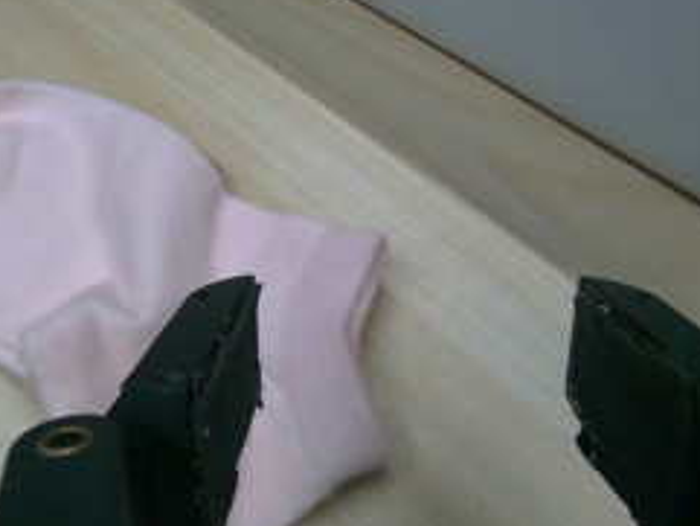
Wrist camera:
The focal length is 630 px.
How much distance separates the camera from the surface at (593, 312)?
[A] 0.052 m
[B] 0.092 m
B
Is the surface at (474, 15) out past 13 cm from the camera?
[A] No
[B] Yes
B
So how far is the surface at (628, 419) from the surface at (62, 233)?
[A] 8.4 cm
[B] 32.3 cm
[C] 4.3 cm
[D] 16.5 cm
D
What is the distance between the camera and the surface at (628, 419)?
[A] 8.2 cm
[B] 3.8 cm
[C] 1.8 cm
A
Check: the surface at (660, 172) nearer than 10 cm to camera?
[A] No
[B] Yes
A
